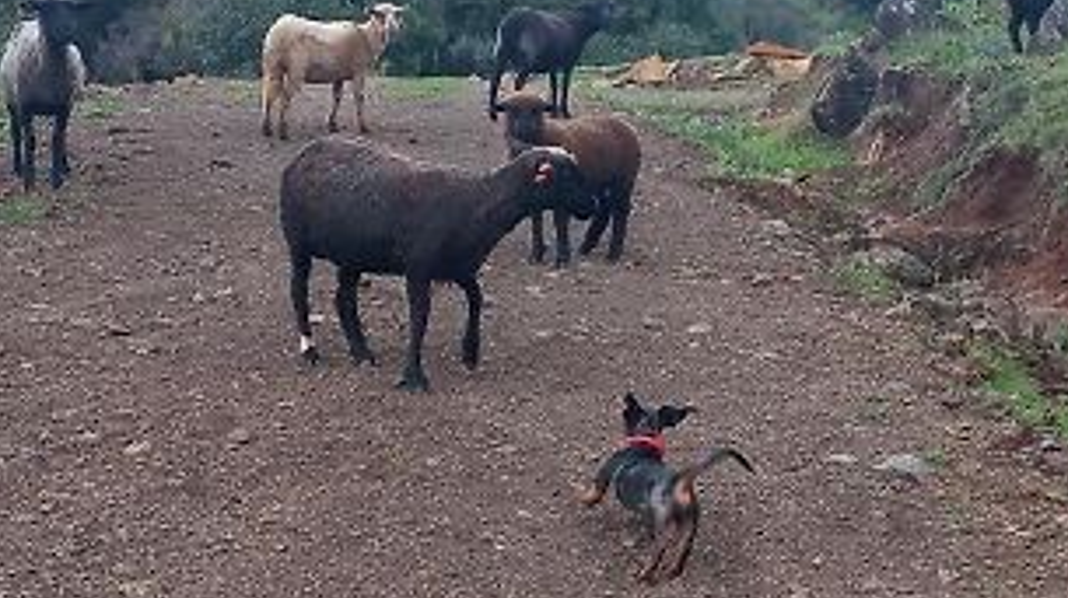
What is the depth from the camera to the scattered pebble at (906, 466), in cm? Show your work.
Edge pixels: (874, 463), (932, 472)
Actual size parallel to the image plane ≈ 27.1 cm
Size in pixels = sqrt((932 - 874)^2 + (472 - 463)^2) = 59 px
Focal length ≈ 1800 px
Distance from the camera = focal length * actual size / size in pixels = 1800 * 27.1 / 59 = 826.8 cm
